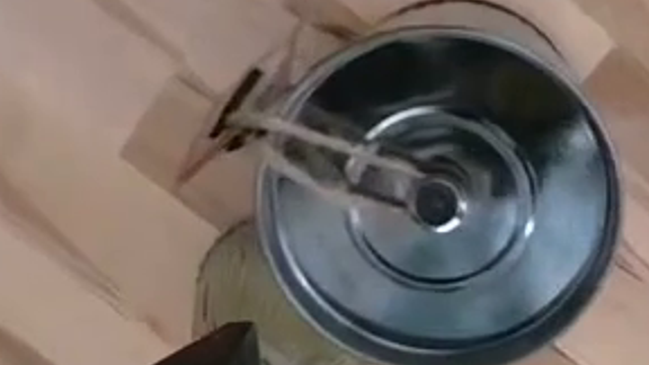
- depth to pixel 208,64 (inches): 9.6
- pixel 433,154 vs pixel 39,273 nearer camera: pixel 433,154
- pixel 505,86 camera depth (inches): 5.6
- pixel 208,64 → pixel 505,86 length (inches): 4.9
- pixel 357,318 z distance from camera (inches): 6.5
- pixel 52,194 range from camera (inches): 10.6
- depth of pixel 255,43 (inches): 9.4
